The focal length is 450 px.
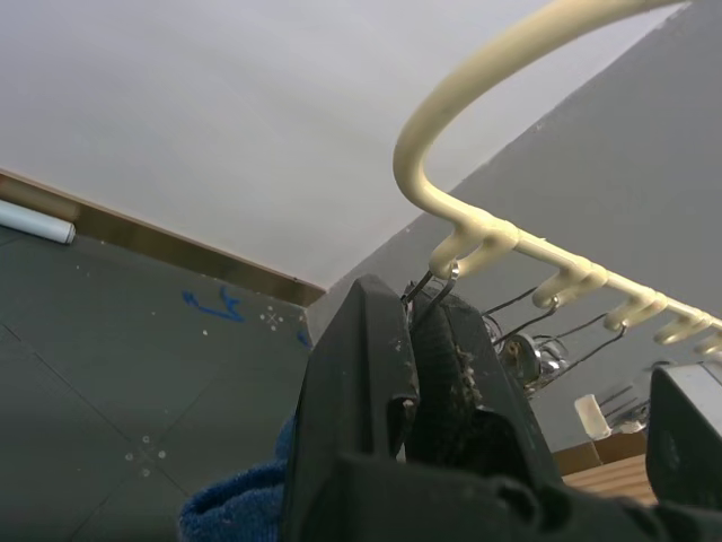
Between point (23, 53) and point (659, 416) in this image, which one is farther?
point (23, 53)

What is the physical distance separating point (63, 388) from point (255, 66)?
52.9cm

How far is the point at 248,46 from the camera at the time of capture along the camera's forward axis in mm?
593

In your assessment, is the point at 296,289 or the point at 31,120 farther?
the point at 296,289

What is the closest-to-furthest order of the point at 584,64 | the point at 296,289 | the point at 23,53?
the point at 23,53
the point at 584,64
the point at 296,289

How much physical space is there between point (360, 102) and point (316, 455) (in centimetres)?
70.0

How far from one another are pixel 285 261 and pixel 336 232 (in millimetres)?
139

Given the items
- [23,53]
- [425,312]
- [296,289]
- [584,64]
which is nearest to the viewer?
[425,312]

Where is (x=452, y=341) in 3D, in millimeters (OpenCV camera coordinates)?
(14, 11, 71)

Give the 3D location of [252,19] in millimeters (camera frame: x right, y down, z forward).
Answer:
(-144, -324, 564)

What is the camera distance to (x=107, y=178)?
0.712 meters

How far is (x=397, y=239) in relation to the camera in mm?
1002

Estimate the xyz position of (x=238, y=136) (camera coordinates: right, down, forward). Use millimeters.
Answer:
(-200, -217, 706)

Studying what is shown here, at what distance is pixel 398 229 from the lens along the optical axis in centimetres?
99.1

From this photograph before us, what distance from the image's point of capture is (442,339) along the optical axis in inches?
2.86

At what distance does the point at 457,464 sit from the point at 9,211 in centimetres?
88.0

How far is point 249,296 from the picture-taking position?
3.227ft

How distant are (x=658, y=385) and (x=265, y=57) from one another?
2.068 ft

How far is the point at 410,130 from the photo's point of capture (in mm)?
80

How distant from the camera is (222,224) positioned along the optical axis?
2.828 ft

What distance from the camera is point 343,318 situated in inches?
3.12

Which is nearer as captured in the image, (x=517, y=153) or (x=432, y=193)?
(x=432, y=193)

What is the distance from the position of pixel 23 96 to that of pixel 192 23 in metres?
0.257
